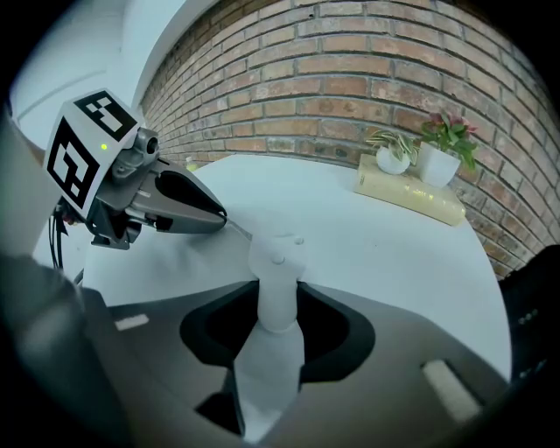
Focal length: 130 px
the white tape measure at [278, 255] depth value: 0.114 metres
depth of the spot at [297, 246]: 0.119 metres
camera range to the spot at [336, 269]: 0.121 metres
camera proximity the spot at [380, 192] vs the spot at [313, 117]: The spot at [380, 192]
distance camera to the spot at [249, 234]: 0.163 metres
